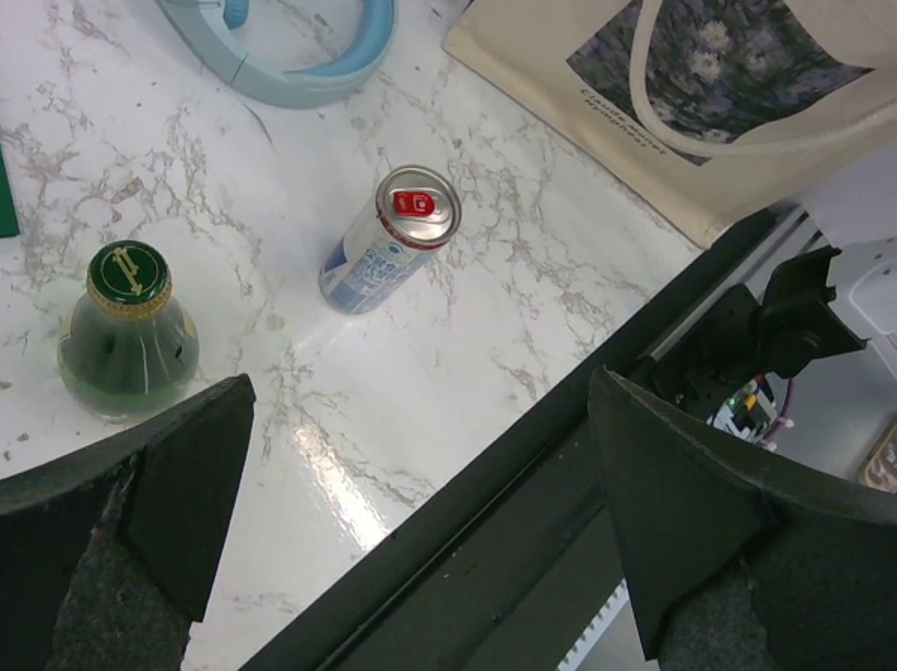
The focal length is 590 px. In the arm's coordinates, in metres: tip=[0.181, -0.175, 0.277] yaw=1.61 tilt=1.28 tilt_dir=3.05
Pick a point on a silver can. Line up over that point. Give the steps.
Silver can: at (386, 243)
Going straight down, the gripper lands at: (254, 479)
Offset right in the picture: about 0.045 m
Offset up in the picture: about 0.122 m
Picture right, in the arm's axes = (cos(yaw), sin(yaw)) = (cos(1.61), sin(1.61)) = (-0.039, 0.999)
Picture up, in the arm's axes = (-sin(yaw), cos(yaw)) = (-0.999, -0.039)
Move = offset right * picture right + offset up * picture up = 0.045 * (-0.039, 0.999) + 0.122 * (-0.999, -0.039) = (-0.124, 0.040) m
Goal = tip + move = (0.181, -0.175) + (-0.124, 0.040) = (0.057, -0.135) m
Distance to move = sqrt((-0.124)^2 + 0.040^2) = 0.130 m
Lined up already (within 0.02 m)? 0.130 >= 0.02, so no
